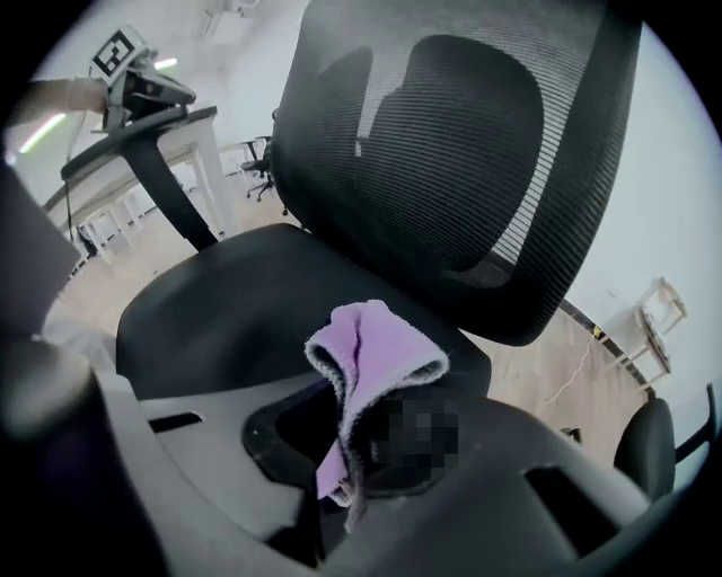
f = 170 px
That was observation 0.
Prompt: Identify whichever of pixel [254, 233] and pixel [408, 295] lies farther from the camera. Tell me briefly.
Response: Pixel [254, 233] sits farther back.

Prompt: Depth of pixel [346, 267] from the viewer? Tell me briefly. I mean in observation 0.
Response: Roughly 285 millimetres.

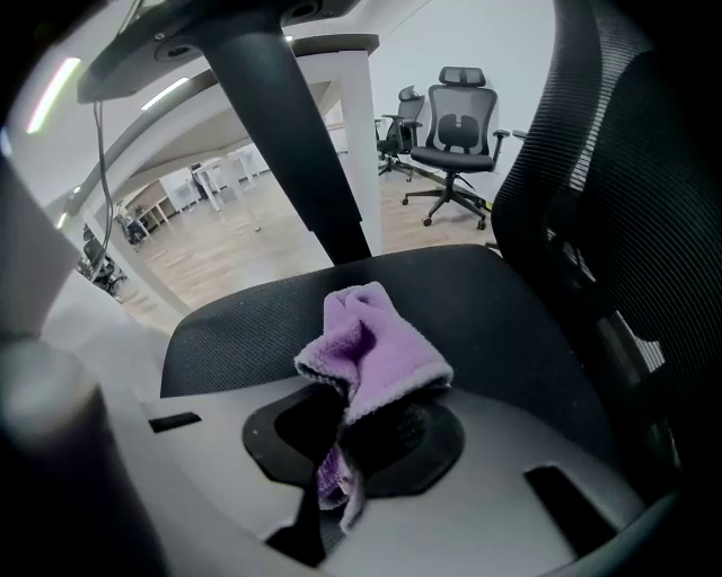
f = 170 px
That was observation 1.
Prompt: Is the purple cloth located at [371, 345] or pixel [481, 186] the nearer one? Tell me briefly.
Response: The purple cloth located at [371, 345].

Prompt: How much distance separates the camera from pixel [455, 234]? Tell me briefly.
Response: 1007 millimetres or so.

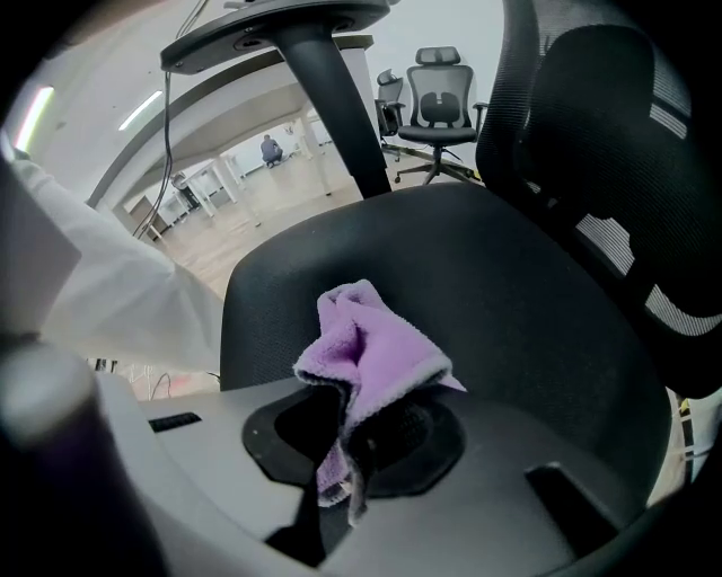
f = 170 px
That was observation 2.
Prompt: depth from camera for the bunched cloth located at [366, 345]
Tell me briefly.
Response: Estimated at 96 millimetres.

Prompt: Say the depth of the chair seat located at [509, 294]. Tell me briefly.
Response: Close to 122 millimetres.

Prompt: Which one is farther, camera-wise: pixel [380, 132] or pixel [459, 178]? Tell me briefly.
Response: Pixel [380, 132] is deeper.

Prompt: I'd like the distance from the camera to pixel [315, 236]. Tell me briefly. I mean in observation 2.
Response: Approximately 186 millimetres.

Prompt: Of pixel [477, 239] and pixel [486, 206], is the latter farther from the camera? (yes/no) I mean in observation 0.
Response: No

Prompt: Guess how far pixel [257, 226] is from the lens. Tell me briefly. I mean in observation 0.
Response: 1308 millimetres or so.

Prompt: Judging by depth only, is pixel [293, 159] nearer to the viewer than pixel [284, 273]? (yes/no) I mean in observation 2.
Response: No

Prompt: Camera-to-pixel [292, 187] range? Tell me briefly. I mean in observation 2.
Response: That's 1771 millimetres.

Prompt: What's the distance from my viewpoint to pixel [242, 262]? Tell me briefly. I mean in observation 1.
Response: About 1048 millimetres from the camera.

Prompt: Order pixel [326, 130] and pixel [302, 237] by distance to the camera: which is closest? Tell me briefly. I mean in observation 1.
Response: The nearer one is pixel [326, 130].

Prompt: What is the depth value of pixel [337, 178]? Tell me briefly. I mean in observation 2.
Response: Depth: 1650 millimetres.

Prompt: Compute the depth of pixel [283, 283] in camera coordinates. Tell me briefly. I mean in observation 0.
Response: Around 241 millimetres.

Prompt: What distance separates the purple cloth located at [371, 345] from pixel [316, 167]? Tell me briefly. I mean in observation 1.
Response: Just about 141 millimetres.

